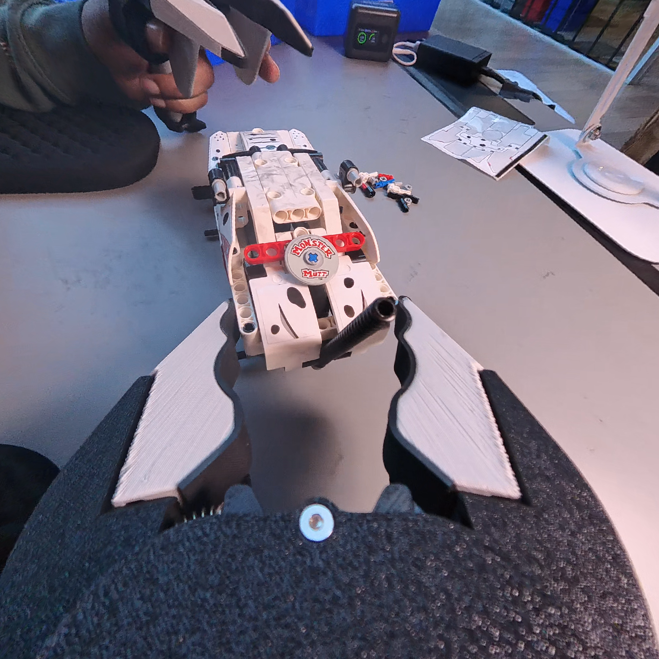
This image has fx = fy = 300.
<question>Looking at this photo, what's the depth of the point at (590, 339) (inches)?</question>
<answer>9.1in</answer>
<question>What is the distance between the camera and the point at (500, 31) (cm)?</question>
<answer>329.1cm</answer>
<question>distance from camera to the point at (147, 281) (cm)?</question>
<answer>21.0cm</answer>
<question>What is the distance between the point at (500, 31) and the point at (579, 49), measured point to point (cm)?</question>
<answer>81.2cm</answer>
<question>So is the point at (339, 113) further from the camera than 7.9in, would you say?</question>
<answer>yep</answer>
